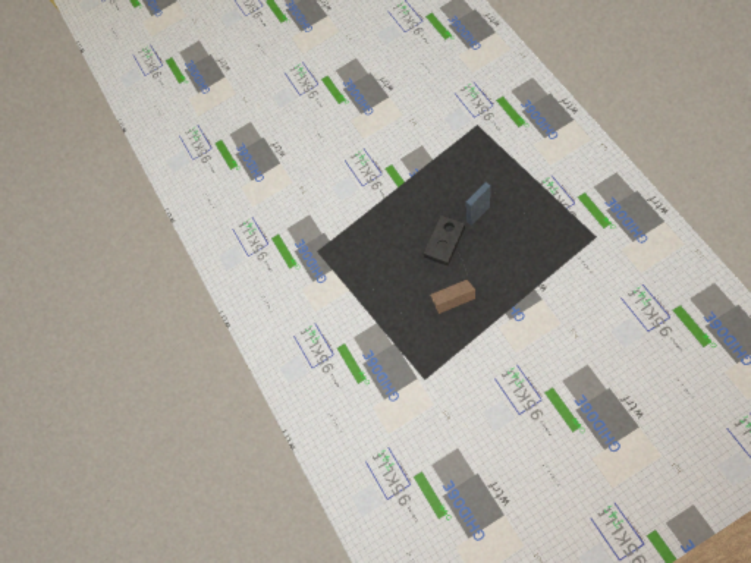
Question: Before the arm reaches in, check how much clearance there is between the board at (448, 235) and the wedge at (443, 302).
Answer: 0.034 metres.

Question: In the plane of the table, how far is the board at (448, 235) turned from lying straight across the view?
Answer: 65 degrees.

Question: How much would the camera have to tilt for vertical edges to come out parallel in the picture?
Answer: 69 degrees.

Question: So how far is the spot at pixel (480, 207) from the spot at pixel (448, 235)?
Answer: 0.069 metres.

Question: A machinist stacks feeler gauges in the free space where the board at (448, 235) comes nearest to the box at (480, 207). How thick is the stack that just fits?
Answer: 0.010 metres.

